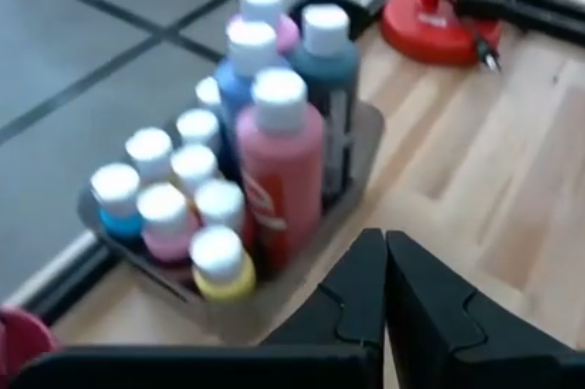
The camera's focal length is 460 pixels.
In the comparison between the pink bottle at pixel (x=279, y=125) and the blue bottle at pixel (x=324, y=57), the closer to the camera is the pink bottle.
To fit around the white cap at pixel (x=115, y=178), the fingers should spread three centimetres.
